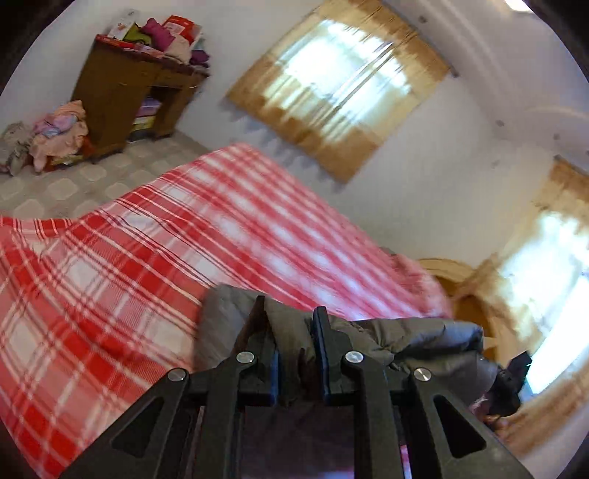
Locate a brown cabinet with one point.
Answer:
(122, 100)

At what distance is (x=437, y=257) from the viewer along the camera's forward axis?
5.879ft

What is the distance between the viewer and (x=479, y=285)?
1.23 meters

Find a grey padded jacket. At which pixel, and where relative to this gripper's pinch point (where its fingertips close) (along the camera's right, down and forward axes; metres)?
[412, 337], offset (0.079, 0.024, 0.002)

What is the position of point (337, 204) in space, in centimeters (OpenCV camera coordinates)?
(40.6, -48.9, 226.0)

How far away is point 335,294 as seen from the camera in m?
0.63

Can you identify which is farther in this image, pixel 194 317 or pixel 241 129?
pixel 241 129

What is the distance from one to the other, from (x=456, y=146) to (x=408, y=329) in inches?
100.35

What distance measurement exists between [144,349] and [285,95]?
81.49 inches

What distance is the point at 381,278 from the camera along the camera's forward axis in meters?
1.06

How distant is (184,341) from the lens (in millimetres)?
253

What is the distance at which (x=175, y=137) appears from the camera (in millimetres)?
1830

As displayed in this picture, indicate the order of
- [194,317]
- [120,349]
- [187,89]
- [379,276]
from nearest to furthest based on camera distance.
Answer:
[120,349] → [194,317] → [379,276] → [187,89]

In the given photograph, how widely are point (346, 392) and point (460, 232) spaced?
2199 mm

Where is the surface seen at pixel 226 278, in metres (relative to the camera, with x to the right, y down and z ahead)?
(-0.128, 0.048, 0.392)

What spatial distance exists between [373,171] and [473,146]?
50.00 inches

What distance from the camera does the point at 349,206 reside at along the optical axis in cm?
226.0

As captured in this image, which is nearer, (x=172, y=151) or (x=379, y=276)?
(x=379, y=276)

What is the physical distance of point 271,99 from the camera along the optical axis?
1.66 m
